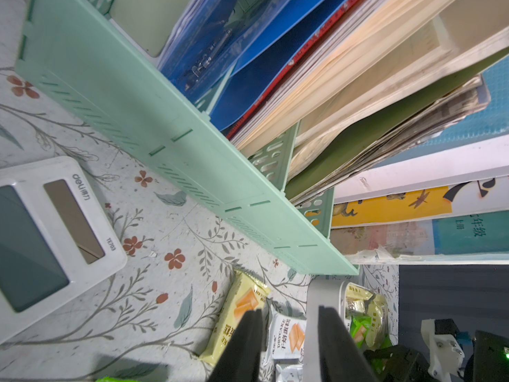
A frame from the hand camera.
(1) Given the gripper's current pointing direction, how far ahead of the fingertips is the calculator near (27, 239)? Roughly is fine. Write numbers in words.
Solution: four centimetres
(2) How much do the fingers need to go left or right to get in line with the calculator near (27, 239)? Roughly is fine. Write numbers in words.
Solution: left fourteen centimetres
